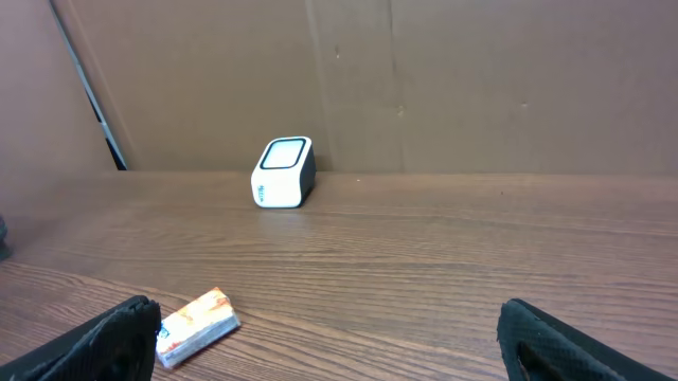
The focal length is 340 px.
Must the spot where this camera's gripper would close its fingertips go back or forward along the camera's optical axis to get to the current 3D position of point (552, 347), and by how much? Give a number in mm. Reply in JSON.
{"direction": "back", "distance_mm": 21}

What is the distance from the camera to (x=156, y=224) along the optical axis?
60.9 cm

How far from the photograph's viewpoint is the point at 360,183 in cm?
63.5

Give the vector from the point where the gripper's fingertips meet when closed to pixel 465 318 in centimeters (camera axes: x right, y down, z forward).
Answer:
(12.2, 8.6, 22.7)

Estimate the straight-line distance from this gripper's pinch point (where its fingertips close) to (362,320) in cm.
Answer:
26.3

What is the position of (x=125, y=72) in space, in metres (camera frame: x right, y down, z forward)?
(-0.531, -0.295, 0.860)

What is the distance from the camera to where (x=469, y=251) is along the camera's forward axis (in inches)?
16.14

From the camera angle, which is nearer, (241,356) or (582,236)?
(241,356)

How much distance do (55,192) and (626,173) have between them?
1.23 metres

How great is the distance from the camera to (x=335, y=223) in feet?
1.69

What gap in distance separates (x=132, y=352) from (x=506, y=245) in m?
0.41

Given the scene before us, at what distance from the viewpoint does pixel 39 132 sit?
2.916ft

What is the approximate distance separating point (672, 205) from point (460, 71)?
0.33 metres

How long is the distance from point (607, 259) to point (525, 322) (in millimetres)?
369

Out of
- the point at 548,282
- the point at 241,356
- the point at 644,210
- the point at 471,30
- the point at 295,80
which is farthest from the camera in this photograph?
the point at 295,80

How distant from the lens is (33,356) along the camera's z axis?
0.196ft

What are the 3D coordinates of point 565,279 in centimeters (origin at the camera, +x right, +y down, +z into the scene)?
(23.2, 9.2, 34.5)

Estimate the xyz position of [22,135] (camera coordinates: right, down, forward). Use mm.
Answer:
(-790, -134, 858)

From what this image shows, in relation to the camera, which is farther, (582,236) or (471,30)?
(471,30)

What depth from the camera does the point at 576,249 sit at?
383 millimetres

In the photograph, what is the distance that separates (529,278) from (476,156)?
28.3 cm

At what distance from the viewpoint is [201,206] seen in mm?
652

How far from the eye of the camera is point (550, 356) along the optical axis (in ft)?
0.24

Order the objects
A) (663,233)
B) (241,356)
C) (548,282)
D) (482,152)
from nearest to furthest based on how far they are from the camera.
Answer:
(241,356), (548,282), (663,233), (482,152)

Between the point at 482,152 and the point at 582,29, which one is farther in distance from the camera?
the point at 482,152

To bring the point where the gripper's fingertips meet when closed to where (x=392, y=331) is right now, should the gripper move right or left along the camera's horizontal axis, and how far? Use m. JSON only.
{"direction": "right", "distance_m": 0.053}

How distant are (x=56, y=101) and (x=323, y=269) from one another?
0.95 meters
